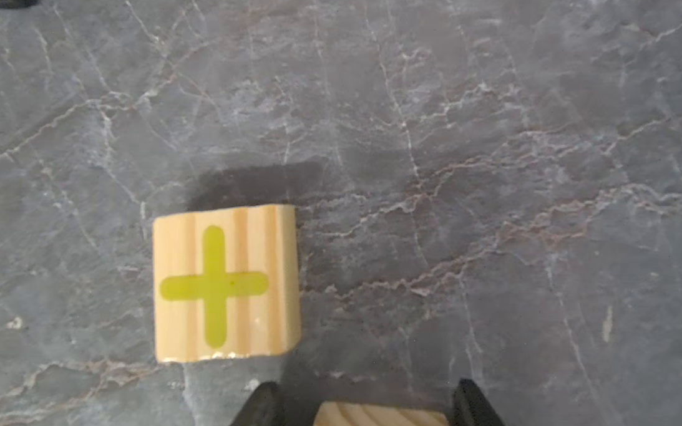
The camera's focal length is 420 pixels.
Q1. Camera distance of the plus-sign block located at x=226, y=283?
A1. 94 mm

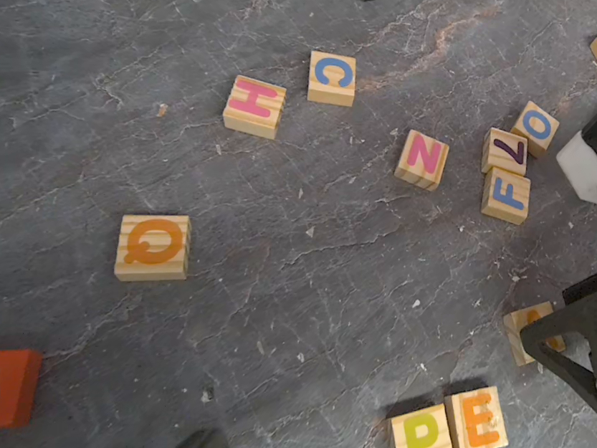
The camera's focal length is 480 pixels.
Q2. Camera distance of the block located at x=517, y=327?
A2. 286 mm

